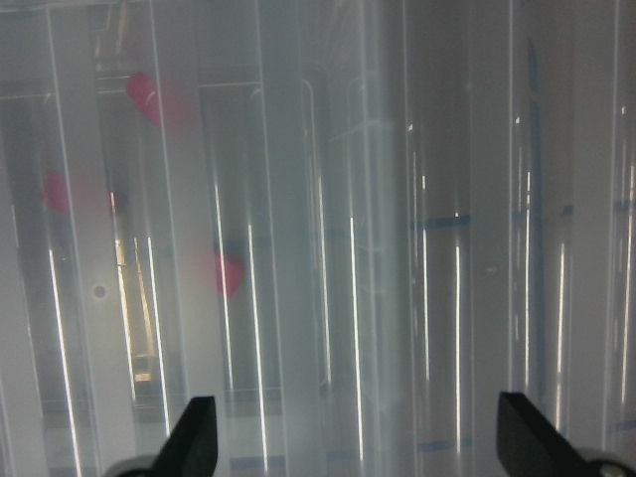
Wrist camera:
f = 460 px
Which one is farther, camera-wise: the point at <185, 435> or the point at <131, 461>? point at <131, 461>
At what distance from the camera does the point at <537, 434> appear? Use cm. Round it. 12
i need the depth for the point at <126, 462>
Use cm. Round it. 31
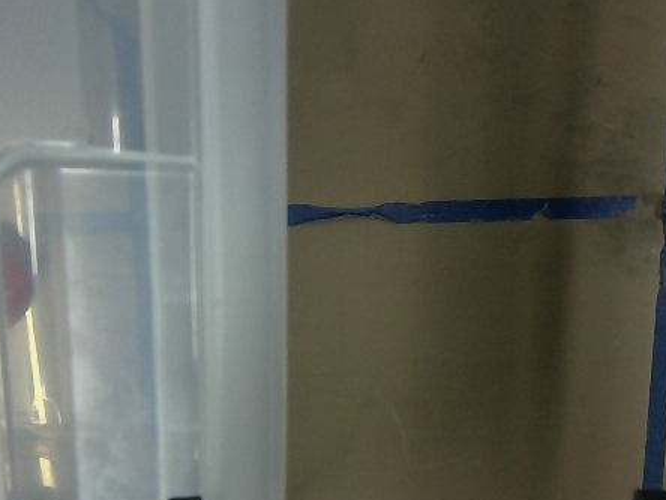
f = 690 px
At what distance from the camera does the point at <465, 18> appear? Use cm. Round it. 29
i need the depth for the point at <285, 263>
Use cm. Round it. 31
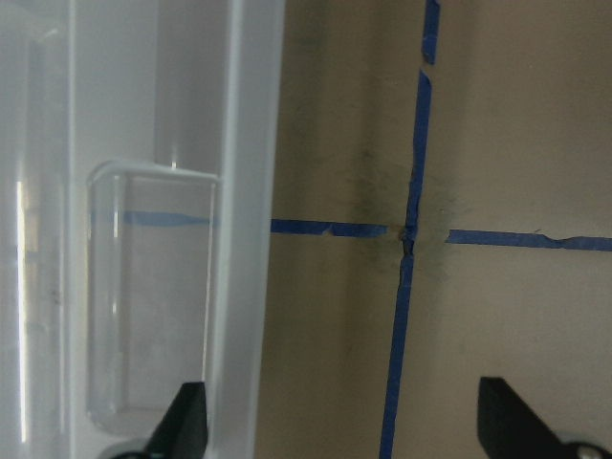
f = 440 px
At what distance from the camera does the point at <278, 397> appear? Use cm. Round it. 34
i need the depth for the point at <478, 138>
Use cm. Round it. 32
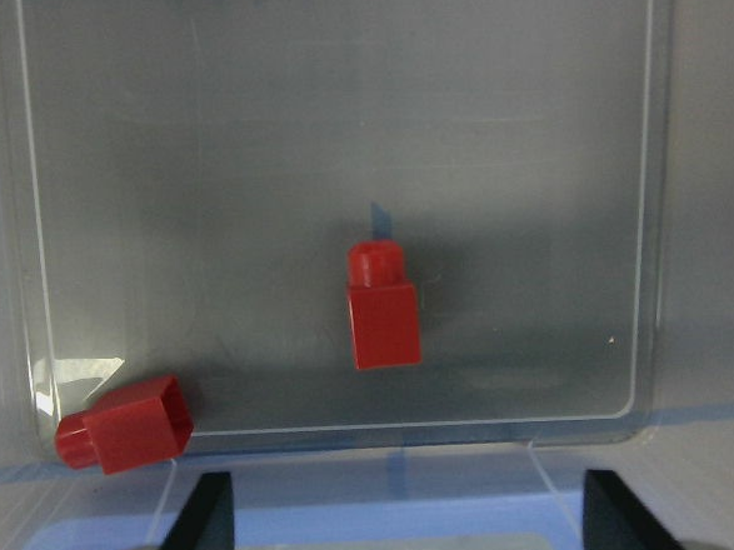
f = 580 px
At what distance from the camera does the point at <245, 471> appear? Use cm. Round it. 30
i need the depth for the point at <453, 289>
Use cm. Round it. 30
